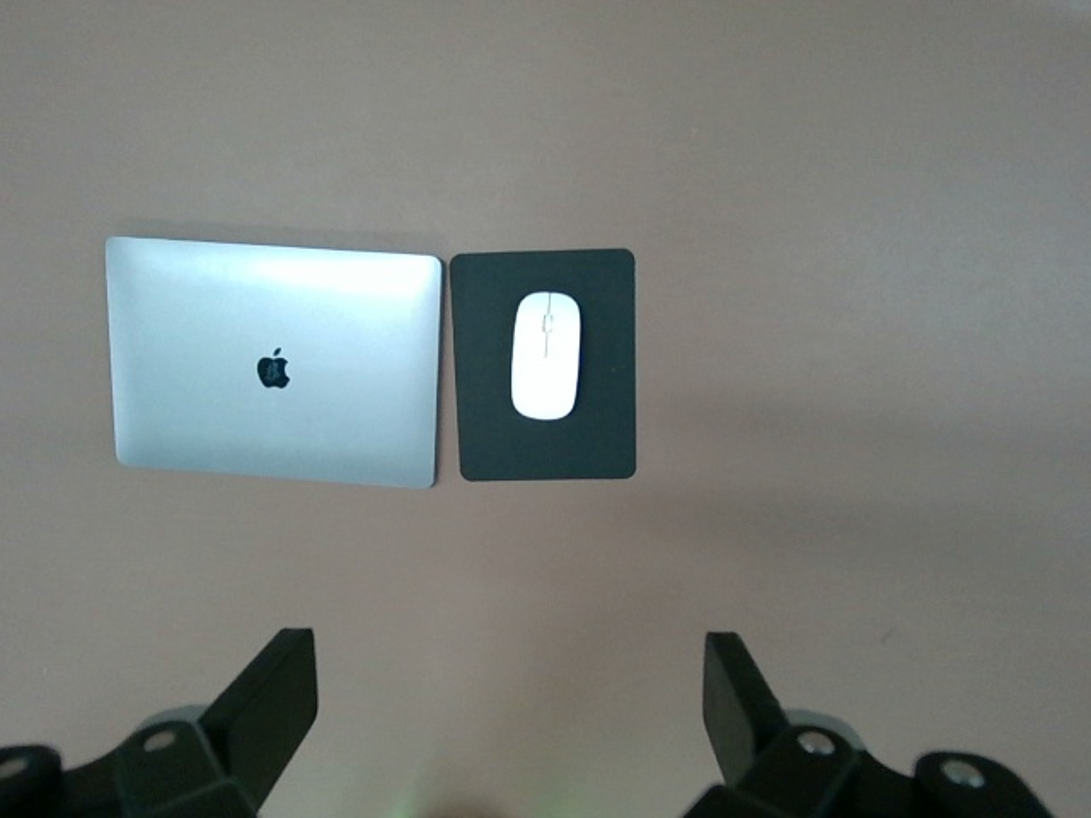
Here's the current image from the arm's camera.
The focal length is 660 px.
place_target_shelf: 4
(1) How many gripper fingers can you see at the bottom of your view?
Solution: Two fingers.
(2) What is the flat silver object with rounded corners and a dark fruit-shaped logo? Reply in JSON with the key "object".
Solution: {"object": "laptop"}
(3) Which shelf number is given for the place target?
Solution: Shelf 4.
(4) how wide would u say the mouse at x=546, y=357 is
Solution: 5.9cm
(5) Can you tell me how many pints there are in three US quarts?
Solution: There are six US pints in three US quarts.
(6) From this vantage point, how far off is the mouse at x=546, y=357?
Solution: 58.4cm
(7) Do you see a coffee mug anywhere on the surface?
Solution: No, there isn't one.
